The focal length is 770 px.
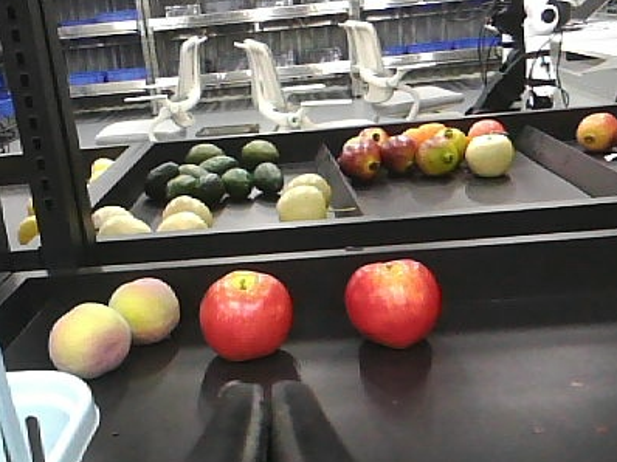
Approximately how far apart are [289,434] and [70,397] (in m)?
0.380

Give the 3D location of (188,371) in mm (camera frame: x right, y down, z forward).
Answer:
(-125, 146, 788)

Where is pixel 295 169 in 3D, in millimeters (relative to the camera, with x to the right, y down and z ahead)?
(-29, -129, 1622)

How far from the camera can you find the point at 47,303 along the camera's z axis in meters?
0.901

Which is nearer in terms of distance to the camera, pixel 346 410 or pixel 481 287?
pixel 346 410

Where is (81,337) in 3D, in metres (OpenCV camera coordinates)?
(-0.226, 0.106, 0.750)

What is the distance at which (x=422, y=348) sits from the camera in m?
0.800

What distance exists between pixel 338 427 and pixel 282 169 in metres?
1.012

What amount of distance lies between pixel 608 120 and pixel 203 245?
0.910m

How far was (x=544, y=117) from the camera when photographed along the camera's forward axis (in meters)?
1.640

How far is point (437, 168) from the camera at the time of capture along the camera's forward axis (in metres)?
1.451

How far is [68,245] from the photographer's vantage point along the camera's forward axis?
92.4 cm

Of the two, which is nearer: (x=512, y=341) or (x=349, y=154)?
(x=512, y=341)

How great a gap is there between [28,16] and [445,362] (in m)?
0.580

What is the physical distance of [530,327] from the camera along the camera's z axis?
0.829 m

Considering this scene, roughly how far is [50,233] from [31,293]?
0.252ft

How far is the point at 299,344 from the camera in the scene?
82.9 cm

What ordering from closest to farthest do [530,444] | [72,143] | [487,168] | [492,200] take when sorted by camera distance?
1. [530,444]
2. [72,143]
3. [492,200]
4. [487,168]

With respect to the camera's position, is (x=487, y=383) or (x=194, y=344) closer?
(x=487, y=383)

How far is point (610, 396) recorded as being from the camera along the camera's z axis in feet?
2.253

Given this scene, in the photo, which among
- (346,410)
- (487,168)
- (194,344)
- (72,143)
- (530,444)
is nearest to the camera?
(530,444)

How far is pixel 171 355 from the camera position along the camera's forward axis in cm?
82.7

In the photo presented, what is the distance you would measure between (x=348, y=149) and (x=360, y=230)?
49.3cm
